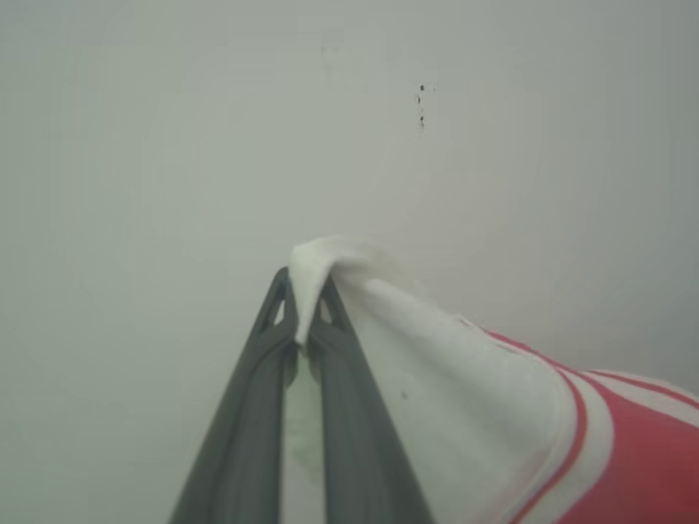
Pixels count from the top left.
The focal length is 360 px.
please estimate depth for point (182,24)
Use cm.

36.6

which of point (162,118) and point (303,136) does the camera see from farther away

point (303,136)

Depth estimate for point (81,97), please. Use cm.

34.8

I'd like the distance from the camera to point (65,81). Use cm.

34.4

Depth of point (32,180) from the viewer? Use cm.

34.6

